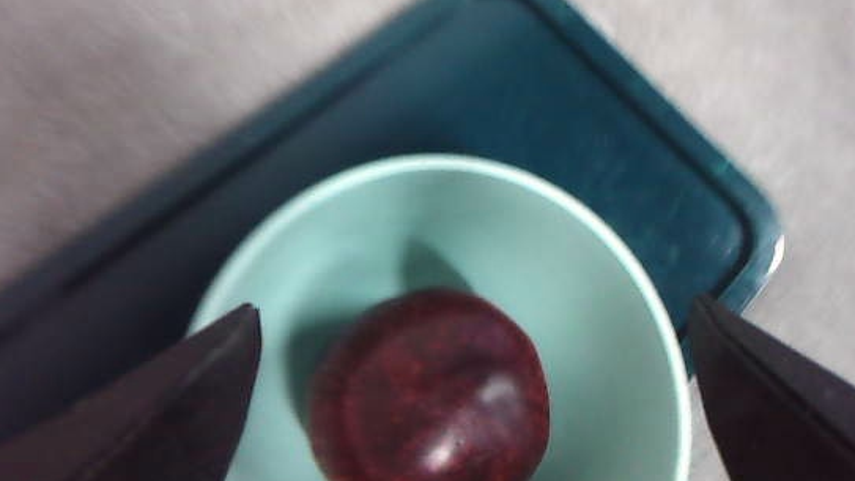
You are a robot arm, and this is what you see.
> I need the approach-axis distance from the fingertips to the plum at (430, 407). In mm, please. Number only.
31
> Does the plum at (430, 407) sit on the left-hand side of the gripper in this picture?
Yes
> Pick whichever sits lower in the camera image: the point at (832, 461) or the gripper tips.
The point at (832, 461)
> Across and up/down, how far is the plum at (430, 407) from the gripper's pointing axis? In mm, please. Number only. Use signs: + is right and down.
(-12, 45)
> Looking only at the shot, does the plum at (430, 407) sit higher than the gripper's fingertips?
No
